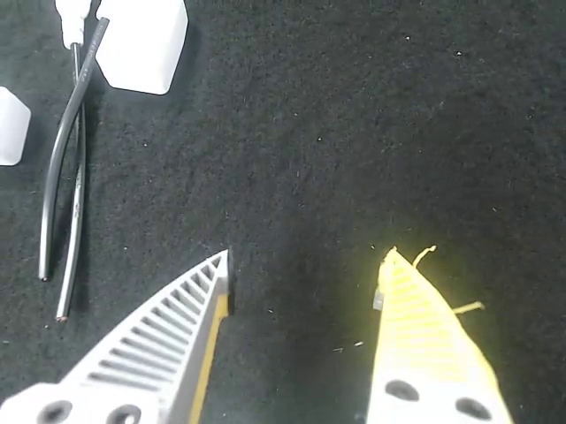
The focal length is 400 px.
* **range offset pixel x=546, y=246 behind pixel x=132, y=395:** 10.9 centimetres
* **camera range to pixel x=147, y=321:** 9.7 centimetres
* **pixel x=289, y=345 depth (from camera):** 16.7 centimetres
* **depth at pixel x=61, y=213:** 18.7 centimetres
